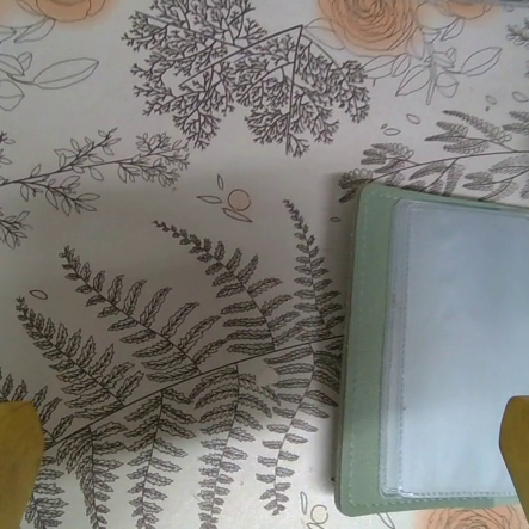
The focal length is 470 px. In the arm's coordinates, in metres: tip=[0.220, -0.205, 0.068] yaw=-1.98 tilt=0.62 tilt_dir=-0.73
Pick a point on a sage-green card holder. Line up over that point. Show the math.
Sage-green card holder: pixel (466, 315)
Spot straight below the gripper: (230, 382)
Error right in the image ~ 0.085 m
Error up in the image ~ 0.020 m
Image right, in the arm's axes = (cos(yaw), sin(yaw)) = (cos(-1.98), sin(-1.98)) = (-0.398, -0.917)
Image up, in the arm's axes = (-sin(yaw), cos(yaw)) = (0.917, -0.398)
Move = error right * image right + error up * image up = 0.085 * (-0.398, -0.917) + 0.020 * (0.917, -0.398) = (-0.015, -0.086) m
Goal = tip + move = (0.220, -0.205) + (-0.015, -0.086) = (0.205, -0.291) m
Length of the move = sqrt((-0.015)**2 + (-0.086)**2) = 0.087 m
Lined up to begin with (within 0.02 m)? 0.087 >= 0.02, so no
